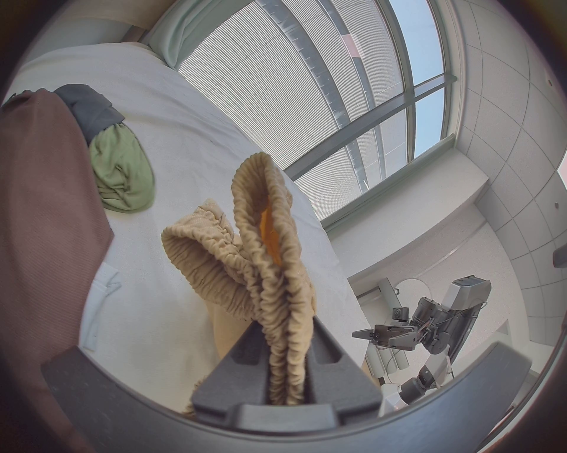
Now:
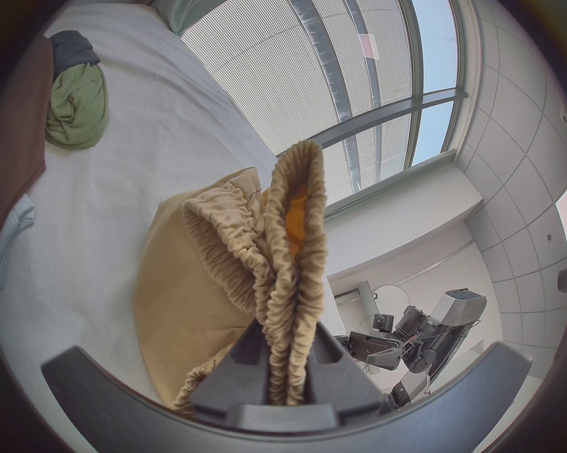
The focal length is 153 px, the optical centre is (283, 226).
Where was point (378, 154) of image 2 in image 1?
[380, 152]
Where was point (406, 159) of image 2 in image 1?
[408, 152]
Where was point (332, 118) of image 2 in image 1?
[330, 124]
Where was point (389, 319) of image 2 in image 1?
[405, 310]
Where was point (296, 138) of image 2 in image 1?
[302, 152]
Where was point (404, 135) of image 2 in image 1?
[401, 126]
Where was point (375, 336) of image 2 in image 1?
[395, 325]
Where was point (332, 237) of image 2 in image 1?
[347, 240]
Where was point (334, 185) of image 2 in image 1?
[340, 187]
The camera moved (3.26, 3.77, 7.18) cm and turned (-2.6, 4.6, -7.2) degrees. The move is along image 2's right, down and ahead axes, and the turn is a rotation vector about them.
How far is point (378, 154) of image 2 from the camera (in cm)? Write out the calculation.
In image 1: (380, 152)
Lens distortion: too large to triangulate
Estimated depth ≈ 155.3 cm
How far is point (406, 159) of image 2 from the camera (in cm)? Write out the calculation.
In image 1: (408, 152)
Lens distortion: too large to triangulate
Estimated depth ≈ 174.3 cm
